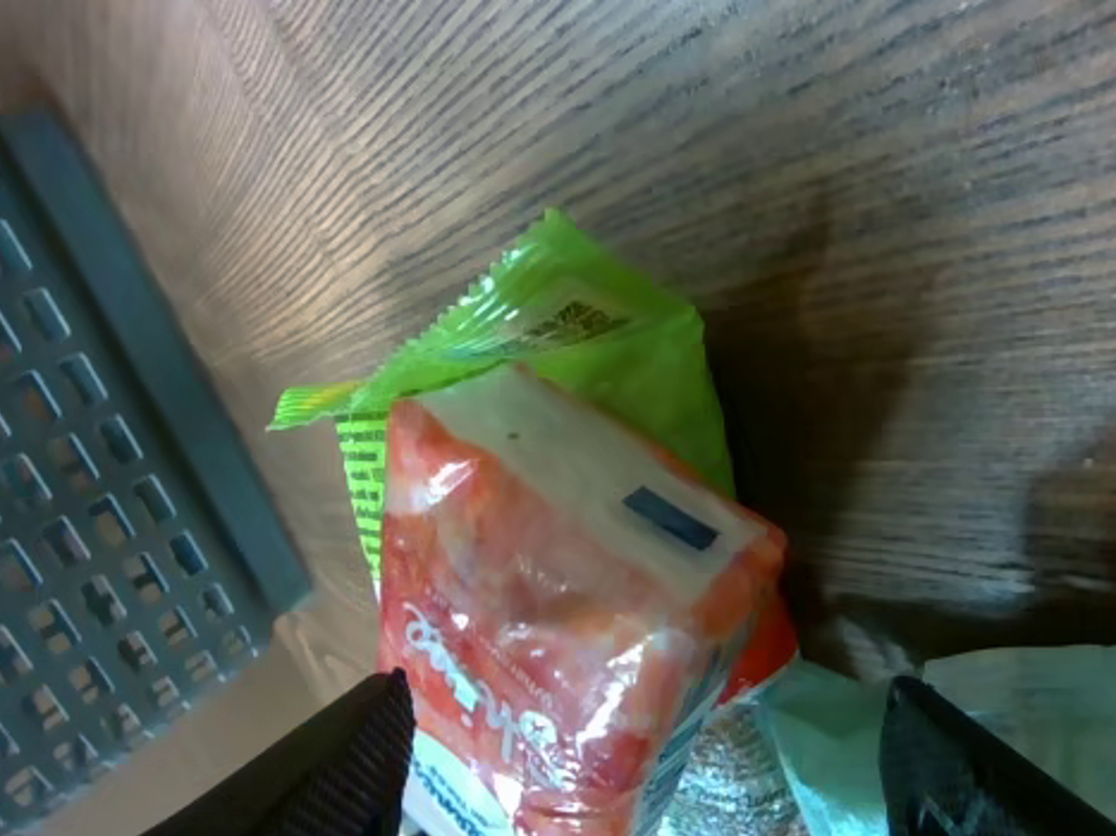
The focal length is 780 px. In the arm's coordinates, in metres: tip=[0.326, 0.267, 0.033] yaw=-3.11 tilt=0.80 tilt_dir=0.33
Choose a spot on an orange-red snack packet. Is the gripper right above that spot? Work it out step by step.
Orange-red snack packet: at (581, 572)
Going straight down, the gripper lands at: (643, 712)
Gap right in the picture ≈ -0.008 m
Gap up in the picture ≈ 0.018 m
Picture right, in the arm's axes = (cos(yaw), sin(yaw)) = (cos(-3.11), sin(-3.11)) = (-1.000, -0.032)
Picture up, in the arm's axes = (-sin(yaw), cos(yaw)) = (0.032, -1.000)
Move = gap right × picture right + gap up × picture up = -0.008 × (-1.000, -0.032) + 0.018 × (0.032, -1.000) = (0.009, -0.018) m
Target = tip + move = (0.326, 0.267) + (0.009, -0.018) = (0.335, 0.249) m
Length of the move = √(0.009² + (-0.018)²) = 0.02012 m
Lined up (within 0.02 m)? 0.02012 ≥ 0.02, so no
